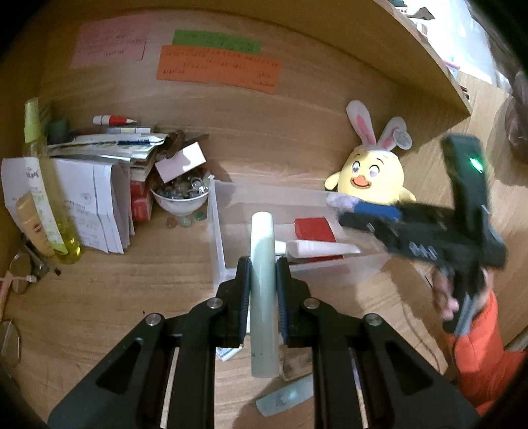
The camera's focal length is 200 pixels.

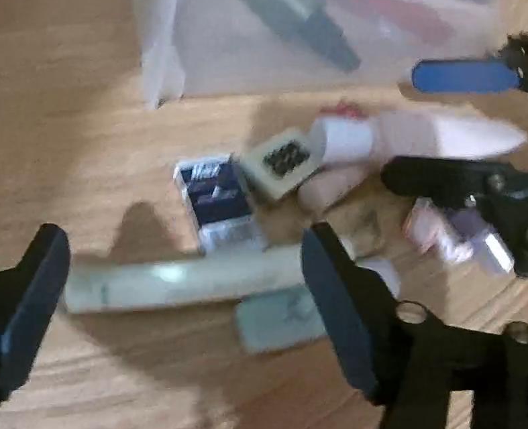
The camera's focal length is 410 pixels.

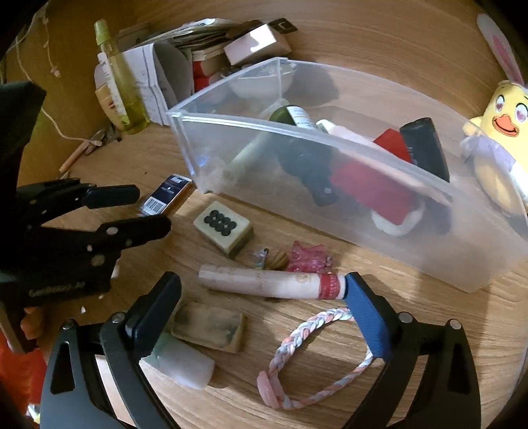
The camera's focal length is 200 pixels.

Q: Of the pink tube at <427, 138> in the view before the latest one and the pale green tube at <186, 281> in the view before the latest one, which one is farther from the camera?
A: The pink tube.
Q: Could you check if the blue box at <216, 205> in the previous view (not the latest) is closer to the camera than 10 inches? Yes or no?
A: Yes.
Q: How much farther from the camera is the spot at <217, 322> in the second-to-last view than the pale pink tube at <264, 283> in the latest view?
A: 2 inches.
